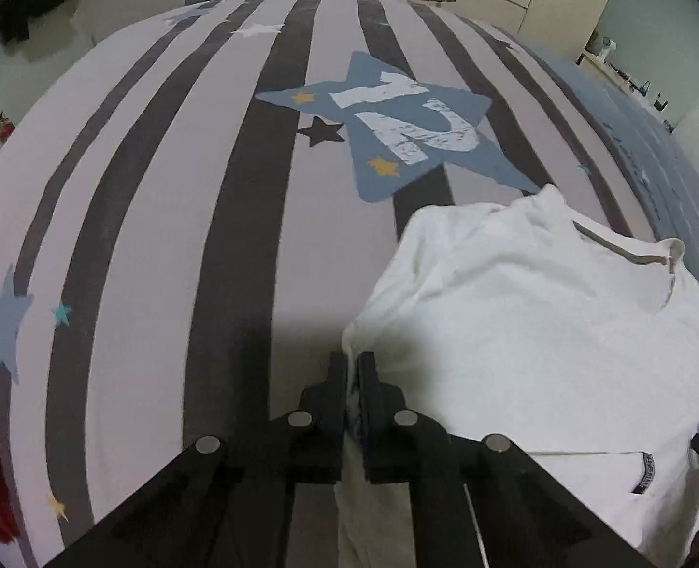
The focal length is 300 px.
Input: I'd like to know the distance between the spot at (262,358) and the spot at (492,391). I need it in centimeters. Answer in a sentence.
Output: The direct distance between the spot at (262,358) and the spot at (492,391) works out to 10.5 centimetres.
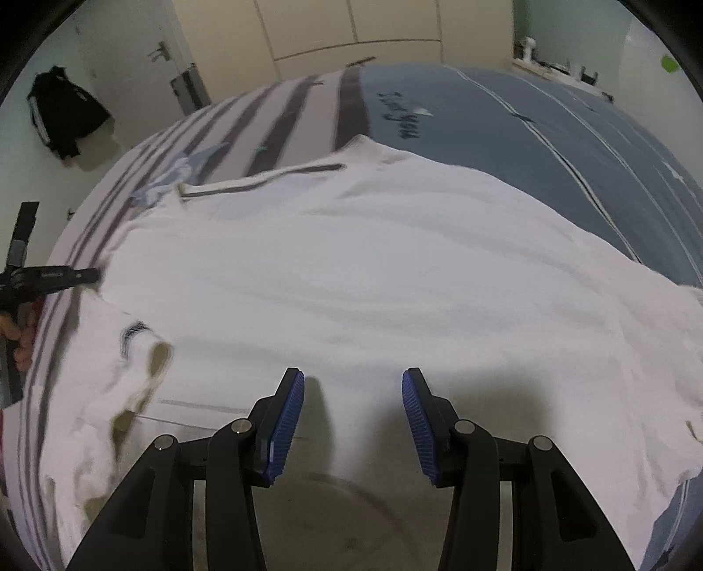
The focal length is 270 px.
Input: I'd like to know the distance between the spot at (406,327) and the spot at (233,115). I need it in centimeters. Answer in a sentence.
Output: The direct distance between the spot at (406,327) and the spot at (233,115) works out to 53.2 centimetres.
